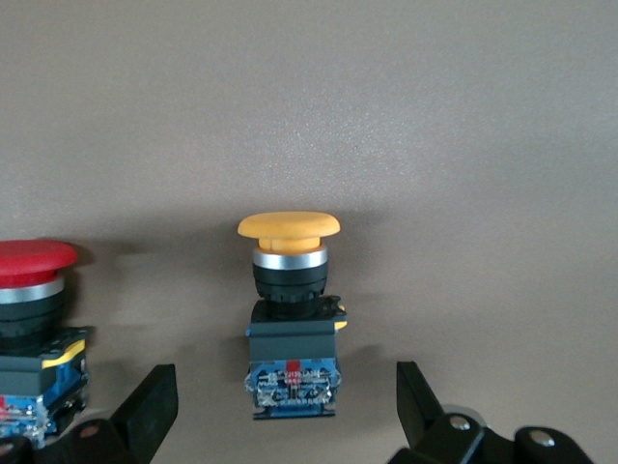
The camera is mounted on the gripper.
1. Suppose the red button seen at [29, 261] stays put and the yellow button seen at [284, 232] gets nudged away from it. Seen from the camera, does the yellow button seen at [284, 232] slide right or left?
right
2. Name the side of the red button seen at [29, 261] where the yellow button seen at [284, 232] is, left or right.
right
